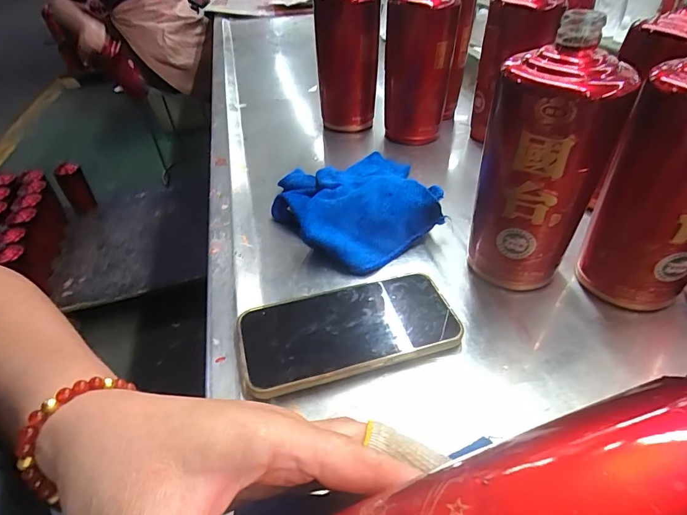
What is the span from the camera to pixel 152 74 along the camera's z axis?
136.3 cm

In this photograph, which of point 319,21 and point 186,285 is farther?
point 186,285

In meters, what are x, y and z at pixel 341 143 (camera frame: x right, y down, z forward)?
(-0.003, -0.163, 0.607)

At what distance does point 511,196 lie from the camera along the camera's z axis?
11.77 inches

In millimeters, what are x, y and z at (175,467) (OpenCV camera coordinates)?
(-58, 73, 149)

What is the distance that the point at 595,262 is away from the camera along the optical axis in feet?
1.093

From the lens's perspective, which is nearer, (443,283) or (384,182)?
(443,283)

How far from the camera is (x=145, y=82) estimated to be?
141.2 centimetres

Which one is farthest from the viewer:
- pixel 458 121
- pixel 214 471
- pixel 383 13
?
pixel 383 13

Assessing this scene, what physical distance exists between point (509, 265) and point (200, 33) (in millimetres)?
1322

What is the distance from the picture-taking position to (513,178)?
0.295 m

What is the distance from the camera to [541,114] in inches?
10.09

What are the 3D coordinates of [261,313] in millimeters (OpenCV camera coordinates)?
(-63, 44, 331)

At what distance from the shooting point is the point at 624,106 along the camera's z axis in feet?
0.821

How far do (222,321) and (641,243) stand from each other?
1.021 ft

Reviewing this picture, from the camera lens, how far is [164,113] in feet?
6.324

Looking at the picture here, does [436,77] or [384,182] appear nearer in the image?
[384,182]

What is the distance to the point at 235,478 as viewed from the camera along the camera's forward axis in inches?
6.09

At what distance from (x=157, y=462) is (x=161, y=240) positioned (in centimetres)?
141.1

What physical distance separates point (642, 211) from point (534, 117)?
0.110 m

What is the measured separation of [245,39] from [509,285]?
1.029 meters

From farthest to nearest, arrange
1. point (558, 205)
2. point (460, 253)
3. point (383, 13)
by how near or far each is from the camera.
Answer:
point (383, 13)
point (460, 253)
point (558, 205)

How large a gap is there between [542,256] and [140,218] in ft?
4.657
